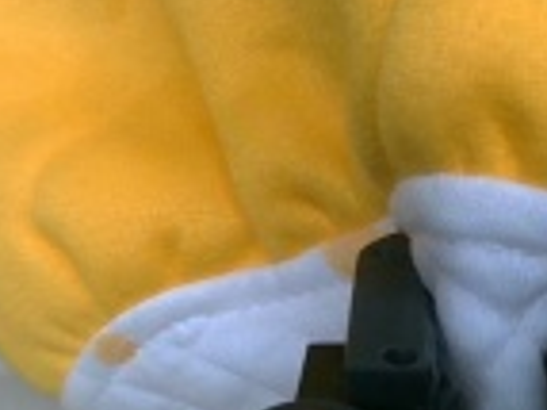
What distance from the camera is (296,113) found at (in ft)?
0.37

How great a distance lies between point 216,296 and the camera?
12.2 cm

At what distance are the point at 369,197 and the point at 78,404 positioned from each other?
63 millimetres

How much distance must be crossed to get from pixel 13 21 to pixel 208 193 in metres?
0.06

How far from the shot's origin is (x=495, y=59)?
78mm

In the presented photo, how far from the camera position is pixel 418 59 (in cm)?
8.1

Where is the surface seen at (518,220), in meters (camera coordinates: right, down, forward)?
(0.024, 0.002, 0.080)

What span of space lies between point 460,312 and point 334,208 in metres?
0.03

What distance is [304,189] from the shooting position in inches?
4.53

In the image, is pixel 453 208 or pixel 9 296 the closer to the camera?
pixel 453 208

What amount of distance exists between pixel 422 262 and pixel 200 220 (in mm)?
50

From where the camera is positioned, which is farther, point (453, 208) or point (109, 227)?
point (109, 227)

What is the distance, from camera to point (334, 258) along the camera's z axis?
0.378 feet

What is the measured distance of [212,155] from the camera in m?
0.14

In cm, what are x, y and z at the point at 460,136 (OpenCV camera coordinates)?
(1.9, -0.7, 8.2)

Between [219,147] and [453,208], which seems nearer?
[453,208]

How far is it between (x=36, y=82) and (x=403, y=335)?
102 mm

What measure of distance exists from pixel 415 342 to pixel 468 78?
0.085ft

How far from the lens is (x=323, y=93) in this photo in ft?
0.36

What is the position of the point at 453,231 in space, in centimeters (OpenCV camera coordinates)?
(1.8, 0.3, 8.2)

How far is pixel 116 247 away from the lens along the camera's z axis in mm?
129
